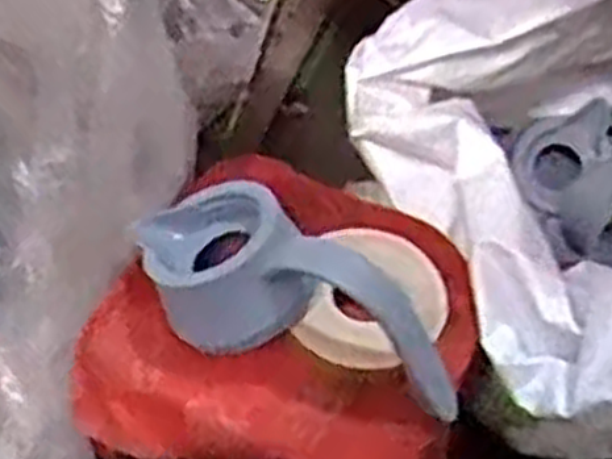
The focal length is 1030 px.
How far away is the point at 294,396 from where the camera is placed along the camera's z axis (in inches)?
24.00

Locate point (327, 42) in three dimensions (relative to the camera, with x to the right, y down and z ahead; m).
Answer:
(0.024, -0.221, 1.241)

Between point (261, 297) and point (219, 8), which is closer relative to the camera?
point (261, 297)

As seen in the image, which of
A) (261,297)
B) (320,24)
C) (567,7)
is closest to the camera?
(261,297)

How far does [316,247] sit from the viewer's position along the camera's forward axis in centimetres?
57.2

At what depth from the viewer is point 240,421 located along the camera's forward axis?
0.594 metres

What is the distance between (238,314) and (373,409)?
0.315ft

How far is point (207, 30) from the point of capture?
1275 millimetres

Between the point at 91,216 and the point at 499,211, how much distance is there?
26.0cm

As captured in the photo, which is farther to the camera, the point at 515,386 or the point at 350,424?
the point at 515,386

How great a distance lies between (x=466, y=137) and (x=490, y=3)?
4.18 inches

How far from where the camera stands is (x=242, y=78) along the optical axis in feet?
4.108

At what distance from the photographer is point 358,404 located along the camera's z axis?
0.598m

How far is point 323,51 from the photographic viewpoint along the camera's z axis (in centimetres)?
124.1

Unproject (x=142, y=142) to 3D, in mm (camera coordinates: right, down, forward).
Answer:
(-109, -58, 687)

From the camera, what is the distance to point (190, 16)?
4.183 ft

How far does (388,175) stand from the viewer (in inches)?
29.62

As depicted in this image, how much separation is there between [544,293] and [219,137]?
64.8cm

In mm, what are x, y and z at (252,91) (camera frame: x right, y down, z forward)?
(-66, -166, 1247)

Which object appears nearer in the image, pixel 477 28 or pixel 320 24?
pixel 477 28

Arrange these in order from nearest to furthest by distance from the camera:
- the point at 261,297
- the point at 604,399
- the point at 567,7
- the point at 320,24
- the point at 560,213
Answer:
1. the point at 261,297
2. the point at 604,399
3. the point at 567,7
4. the point at 560,213
5. the point at 320,24

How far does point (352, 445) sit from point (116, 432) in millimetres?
150

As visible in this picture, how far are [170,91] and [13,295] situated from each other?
168 mm
